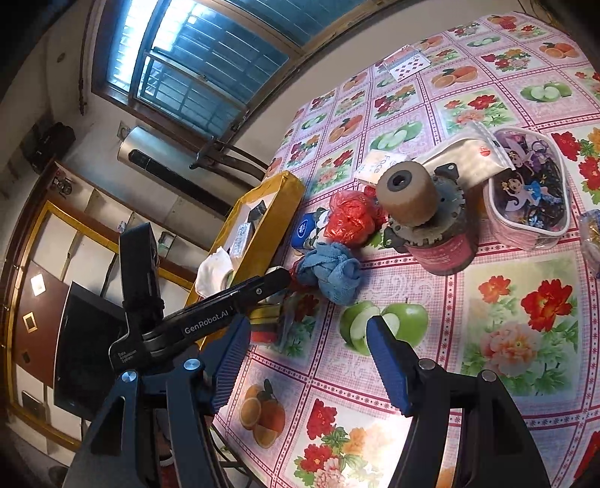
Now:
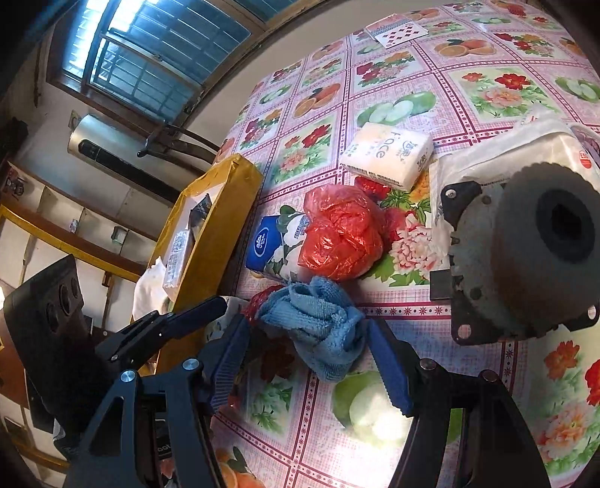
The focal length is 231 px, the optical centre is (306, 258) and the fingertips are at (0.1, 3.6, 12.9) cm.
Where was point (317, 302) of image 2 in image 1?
[330, 248]
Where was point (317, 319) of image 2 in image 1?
[329, 258]
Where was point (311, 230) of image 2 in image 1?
[331, 216]
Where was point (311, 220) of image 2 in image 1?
[332, 211]
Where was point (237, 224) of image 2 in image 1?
[285, 221]
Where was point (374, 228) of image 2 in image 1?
[368, 214]
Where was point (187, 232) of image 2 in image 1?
[248, 223]
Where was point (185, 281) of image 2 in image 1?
[245, 259]
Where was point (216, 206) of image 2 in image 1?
[271, 207]
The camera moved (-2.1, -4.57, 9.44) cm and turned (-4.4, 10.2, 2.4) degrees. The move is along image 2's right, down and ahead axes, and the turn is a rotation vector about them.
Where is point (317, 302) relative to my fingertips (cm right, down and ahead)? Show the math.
Same point in image 1: (330, 248)
Lens distortion: small
With the camera's turn undone = (330, 248) rotated by (4.4, -10.2, -2.4) degrees = (288, 230)
Disparity in y = 230 - 302 = -72 px
Pixels from centre = 230 - 258 = -28 px
Depth = (focal length * move down - pixels from centre * move ahead) / disparity = (231 * (-4.57) - (-28) * 9.44) / (-72) = (-1055.67 - (-264.32)) / (-72) = -791.35 / (-72) = 11.0 cm
Right of the camera = (x - centre x) * depth / focal length = (317 - 306) * 11.0 / 231 = 0.5 cm
Down from the camera = (y - centre y) * depth / focal length = (302 - 258) * 11.0 / 231 = 2.1 cm
Offset = (right, down, depth) - fingertips = (0.5, 2.1, 11.0) - (0.1, 3.6, 12.9) = (0.4, -1.5, -1.9) cm
Would the fingertips close on that exact spot? no
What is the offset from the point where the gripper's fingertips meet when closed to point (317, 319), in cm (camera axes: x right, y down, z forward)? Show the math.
Same point in image 1: (329, 258)
Lens distortion: small
With the camera's turn undone = (329, 258) rotated by (4.4, -10.2, -2.4) degrees = (287, 240)
Disparity in y = 240 - 319 = -79 px
Pixels from centre = 240 - 258 = -18 px
Depth = (focal length * move down - pixels from centre * move ahead) / disparity = (231 * (-4.57) - (-18) * 9.44) / (-79) = (-1055.67 - (-169.92)) / (-79) = -885.75 / (-79) = 11.2 cm
Right of the camera = (x - centre x) * depth / focal length = (317 - 306) * 11.2 / 231 = 0.5 cm
Down from the camera = (y - centre y) * depth / focal length = (319 - 258) * 11.2 / 231 = 3.0 cm
Offset = (right, down, depth) - fingertips = (0.5, 3.0, 11.2) - (0.1, 3.6, 12.9) = (0.4, -0.6, -1.7) cm
Would the fingertips close on that exact spot? yes
